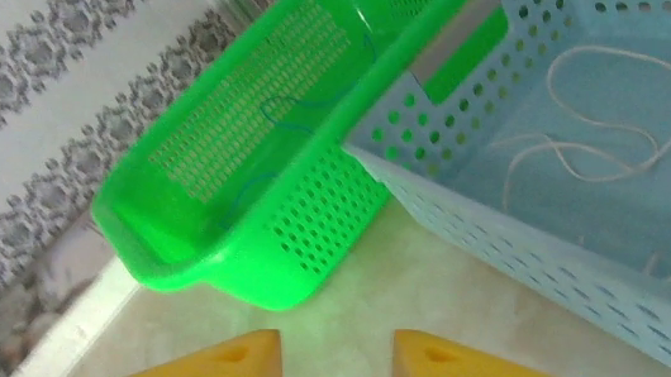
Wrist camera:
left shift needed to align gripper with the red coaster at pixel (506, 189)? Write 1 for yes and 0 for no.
I don't see a red coaster.
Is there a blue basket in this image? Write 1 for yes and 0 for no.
1
